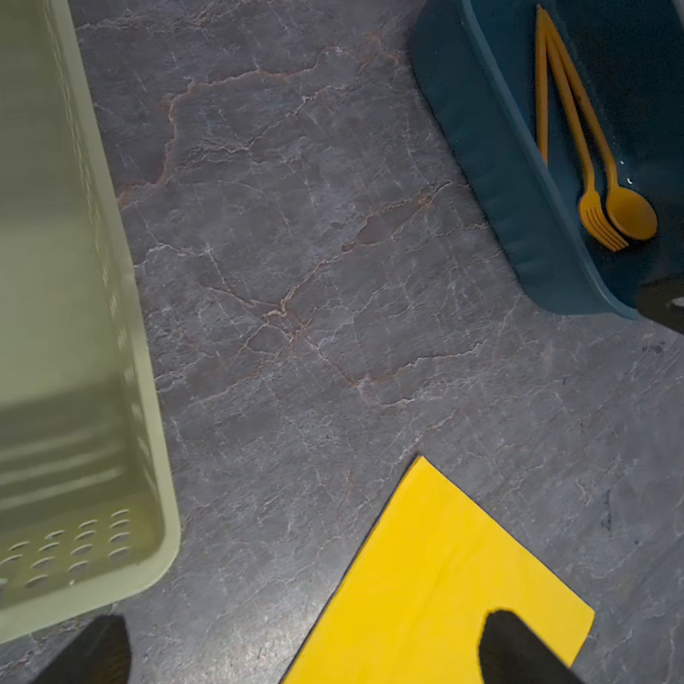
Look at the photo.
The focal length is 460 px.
Distance, please: fingertips to the blue tub near [618, 19]. (Unit: cm) Return JSON.
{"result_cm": 43.7}

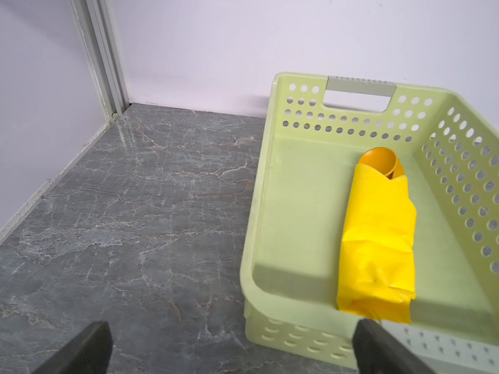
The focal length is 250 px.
Distance, please: fingertips to the basket near [495, 222]. (Unit: cm) Return JSON.
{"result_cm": 26.2}

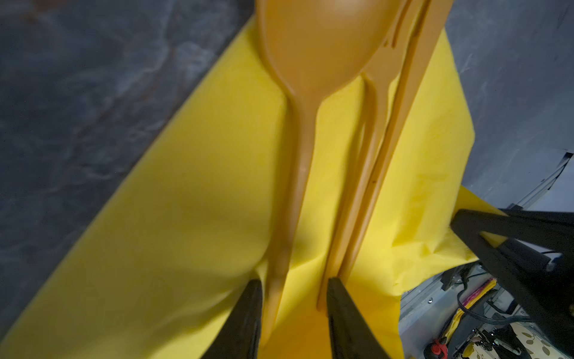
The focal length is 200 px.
Distance, please: fingertips to the spoon near [320, 38]. (Unit: cm) Return JSON.
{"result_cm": 9.5}

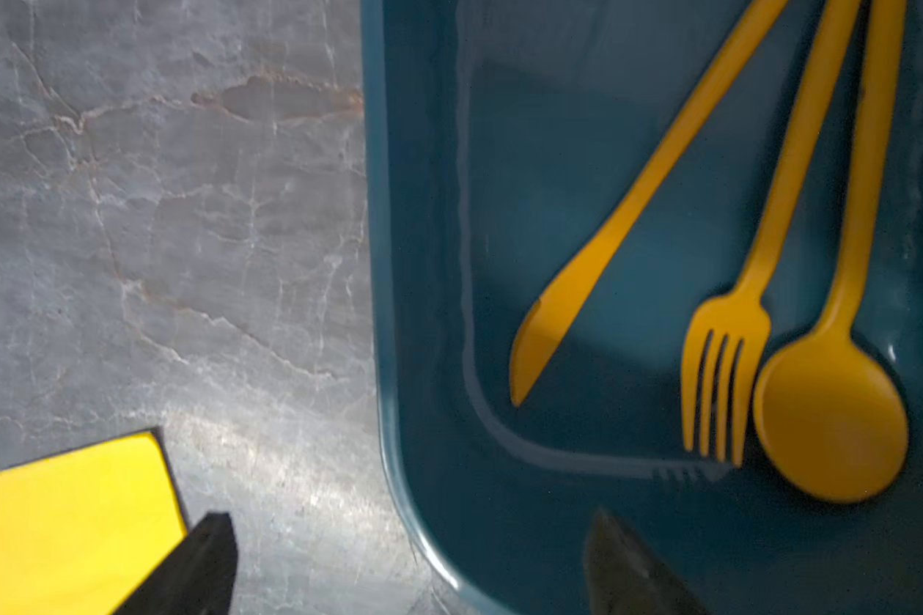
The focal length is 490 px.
Distance, please: fingertips to the round-bowled spoon near [828, 408]. (Unit: cm) Return JSON.
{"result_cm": 14.3}

